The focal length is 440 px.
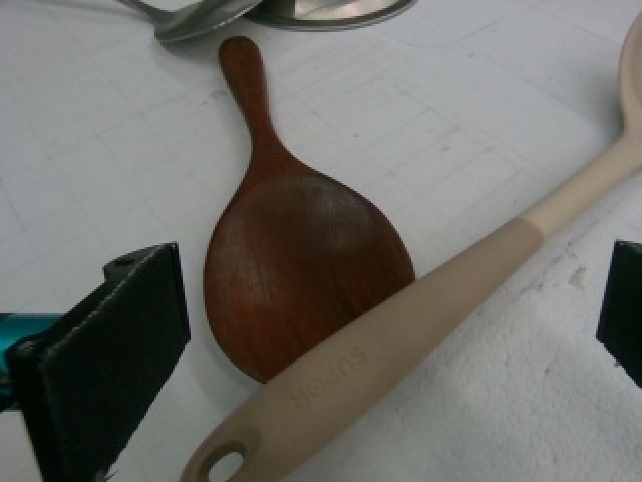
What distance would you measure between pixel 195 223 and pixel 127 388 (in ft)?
0.400

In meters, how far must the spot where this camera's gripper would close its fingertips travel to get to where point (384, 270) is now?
0.042

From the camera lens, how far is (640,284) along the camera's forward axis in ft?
0.257

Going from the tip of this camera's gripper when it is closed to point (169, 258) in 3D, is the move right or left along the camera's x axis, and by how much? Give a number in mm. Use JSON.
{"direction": "left", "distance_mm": 45}

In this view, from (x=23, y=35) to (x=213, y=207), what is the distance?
0.213m

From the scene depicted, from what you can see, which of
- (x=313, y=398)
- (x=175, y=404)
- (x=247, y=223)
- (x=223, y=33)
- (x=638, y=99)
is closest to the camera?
(x=313, y=398)

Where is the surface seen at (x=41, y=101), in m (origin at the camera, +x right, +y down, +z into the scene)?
(-0.155, -0.077, 0.249)

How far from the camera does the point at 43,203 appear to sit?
20.2cm

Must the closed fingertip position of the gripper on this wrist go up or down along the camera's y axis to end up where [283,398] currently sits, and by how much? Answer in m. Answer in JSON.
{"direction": "down", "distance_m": 0.034}

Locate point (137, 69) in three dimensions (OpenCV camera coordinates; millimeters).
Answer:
(-108, -101, 263)

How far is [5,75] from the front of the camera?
0.873 feet

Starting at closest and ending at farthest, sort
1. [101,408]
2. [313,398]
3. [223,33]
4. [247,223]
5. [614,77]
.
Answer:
[101,408], [313,398], [247,223], [614,77], [223,33]

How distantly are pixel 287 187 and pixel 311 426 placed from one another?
98mm

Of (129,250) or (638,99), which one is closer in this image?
(129,250)

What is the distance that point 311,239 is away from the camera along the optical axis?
16.3cm

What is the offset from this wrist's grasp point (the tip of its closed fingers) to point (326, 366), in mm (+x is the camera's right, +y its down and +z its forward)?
(-14, 27, 3)

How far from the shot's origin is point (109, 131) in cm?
23.0

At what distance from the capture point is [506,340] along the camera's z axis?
14.9 centimetres

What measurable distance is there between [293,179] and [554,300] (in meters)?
0.111

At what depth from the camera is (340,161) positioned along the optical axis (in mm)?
206

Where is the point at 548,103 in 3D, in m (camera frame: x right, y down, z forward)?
(0.121, -0.073, 0.223)

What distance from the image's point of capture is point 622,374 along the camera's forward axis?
139 mm

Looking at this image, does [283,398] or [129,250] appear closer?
[283,398]

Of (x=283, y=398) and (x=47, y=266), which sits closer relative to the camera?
(x=283, y=398)

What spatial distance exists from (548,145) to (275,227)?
0.139 m

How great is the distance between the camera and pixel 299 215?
0.557 ft

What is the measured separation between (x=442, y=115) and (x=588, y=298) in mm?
115
